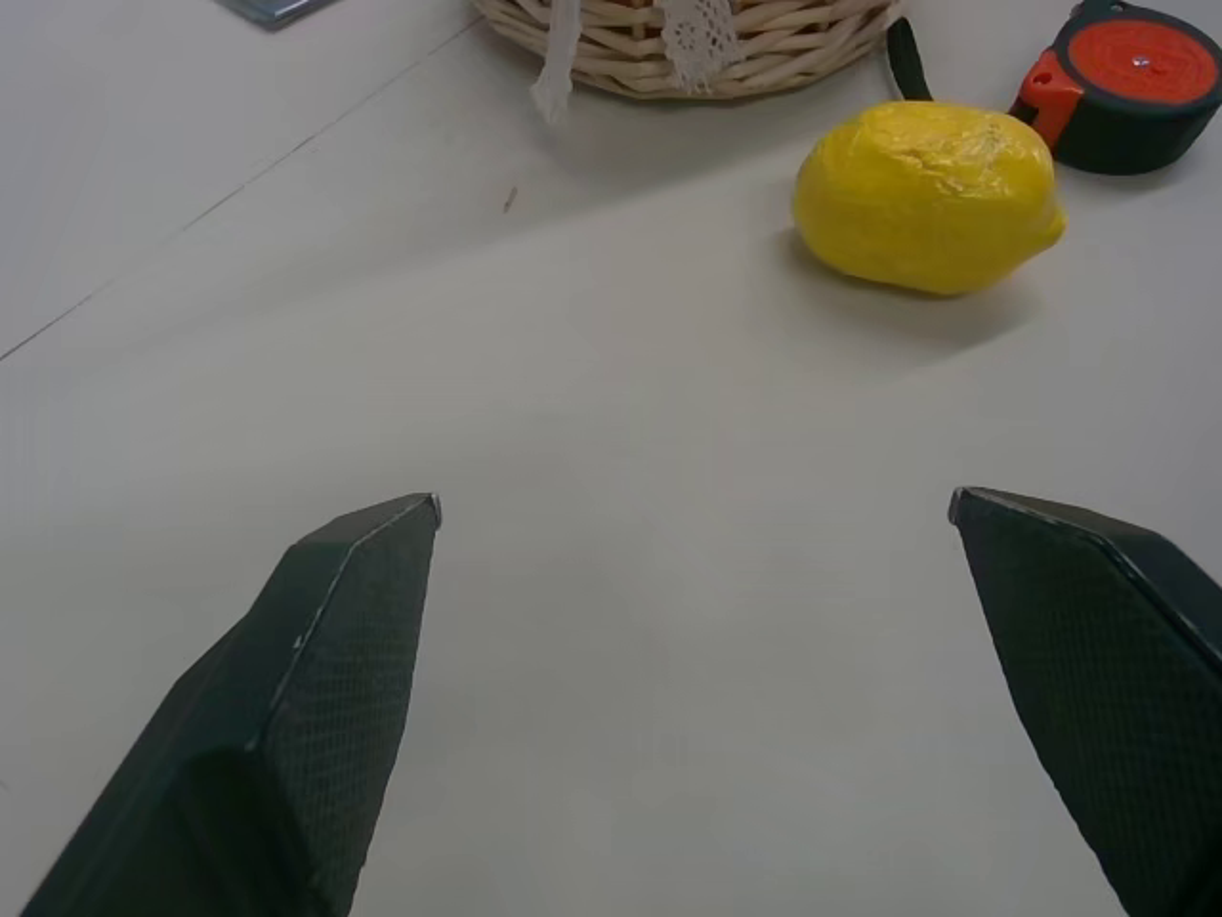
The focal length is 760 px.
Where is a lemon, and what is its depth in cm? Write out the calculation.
Pixel: (927, 195)
Endpoints: (800, 172), (1065, 221)
Apparent span = sqrt((1065 - 800)^2 + (221 - 172)^2) = 269 px
Physical span: about 7.7 cm
Depth = focal length * physical span / apparent span = 760 * 7.7 / 269 = 21.8 cm
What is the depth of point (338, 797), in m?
0.066
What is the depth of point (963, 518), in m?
0.101
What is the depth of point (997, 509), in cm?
9.3
